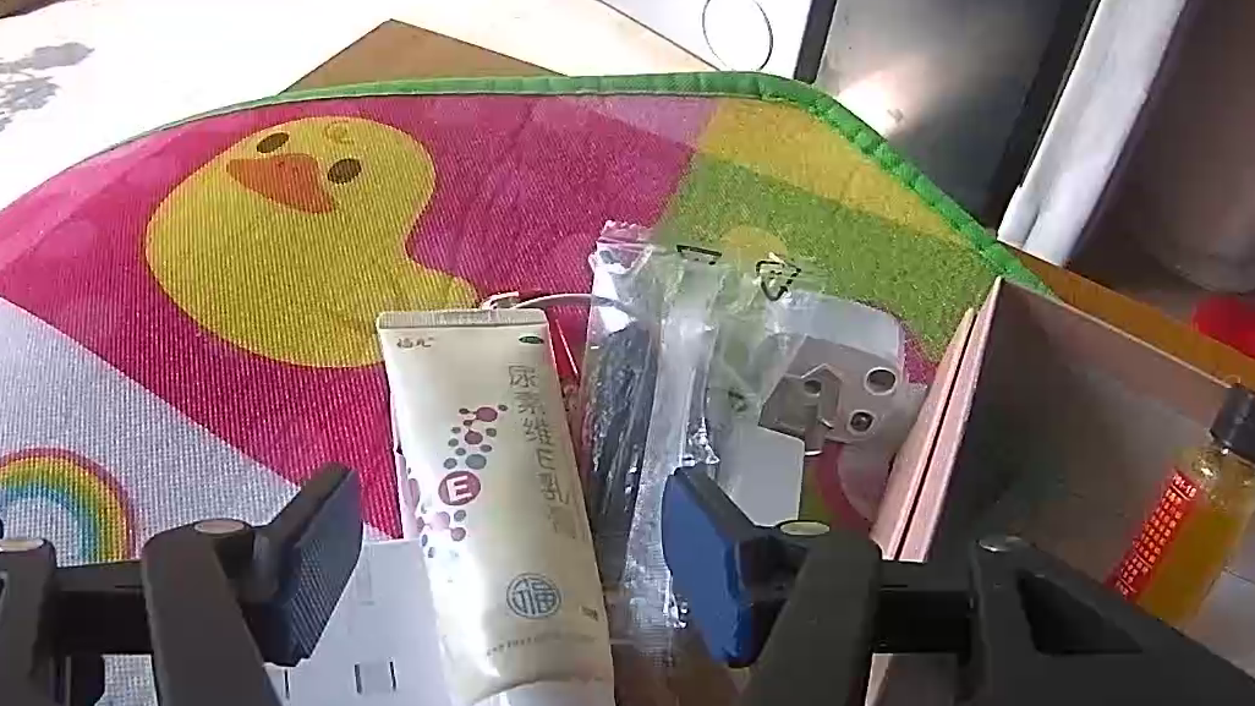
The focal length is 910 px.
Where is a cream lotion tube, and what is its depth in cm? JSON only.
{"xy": [497, 521], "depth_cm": 18.6}
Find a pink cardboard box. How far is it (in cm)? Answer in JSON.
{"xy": [1108, 422], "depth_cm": 21.7}
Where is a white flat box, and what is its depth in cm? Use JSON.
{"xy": [373, 647], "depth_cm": 18.5}
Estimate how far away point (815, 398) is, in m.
0.247
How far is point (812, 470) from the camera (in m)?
0.253
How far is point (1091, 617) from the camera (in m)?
0.067
